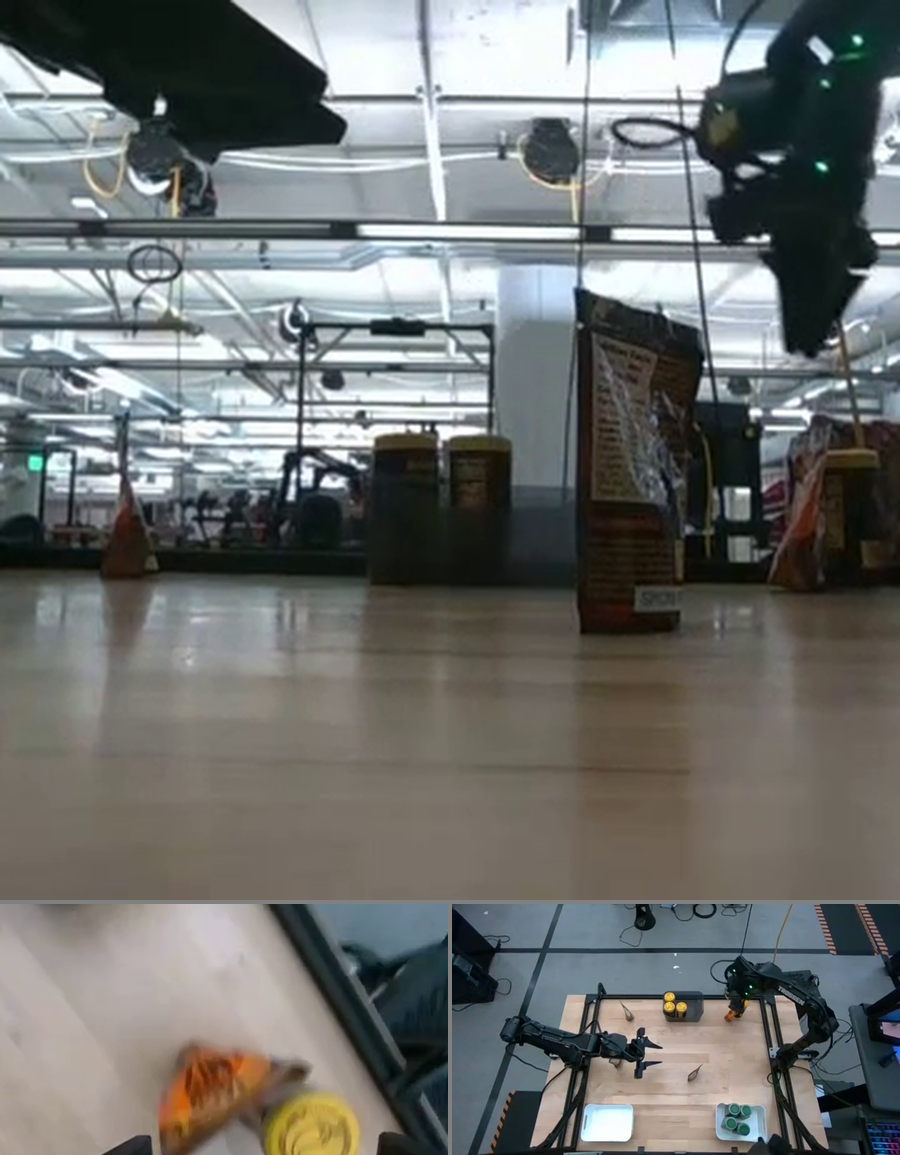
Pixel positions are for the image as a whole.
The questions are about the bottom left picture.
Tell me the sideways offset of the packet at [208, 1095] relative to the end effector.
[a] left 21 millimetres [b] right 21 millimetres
a
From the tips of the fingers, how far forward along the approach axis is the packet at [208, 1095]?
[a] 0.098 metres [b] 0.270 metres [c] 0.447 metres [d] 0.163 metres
a
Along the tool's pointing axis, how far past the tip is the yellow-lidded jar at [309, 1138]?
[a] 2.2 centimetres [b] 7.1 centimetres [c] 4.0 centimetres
b
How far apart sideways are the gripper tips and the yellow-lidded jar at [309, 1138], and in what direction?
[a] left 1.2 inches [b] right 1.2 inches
b
